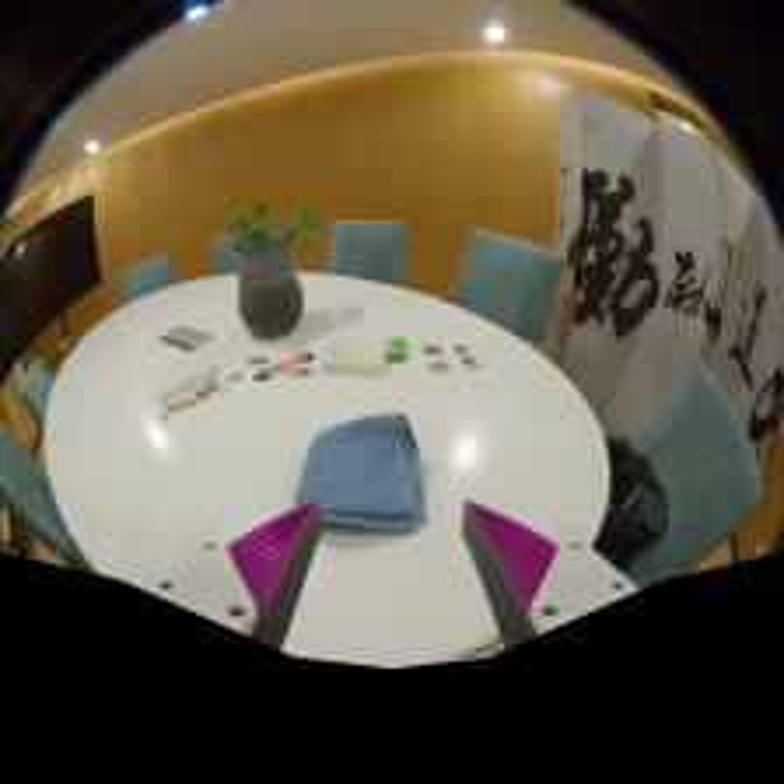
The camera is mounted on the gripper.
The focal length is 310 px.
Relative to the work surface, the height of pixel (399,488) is 1.6 inches.
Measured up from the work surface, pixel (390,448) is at 2.0 inches.
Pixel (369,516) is 1.5 inches above the work surface.
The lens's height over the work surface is 16.0 inches.
